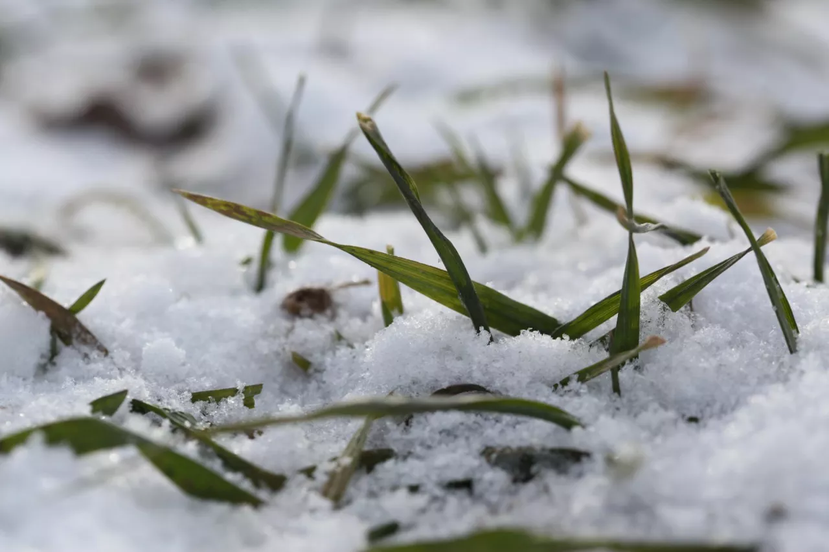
| the small dark debris at x=532, y=460 size along longest axis | 19 millimeters |
| true width of the small dark debris at x=532, y=460 | 6 millimeters |
| the small dark debris at x=532, y=460–the curved grass blade at x=556, y=545 distance | 32 millimeters |
| closer to viewer the small dark debris at x=532, y=460 vs the curved grass blade at x=556, y=545 | The curved grass blade |
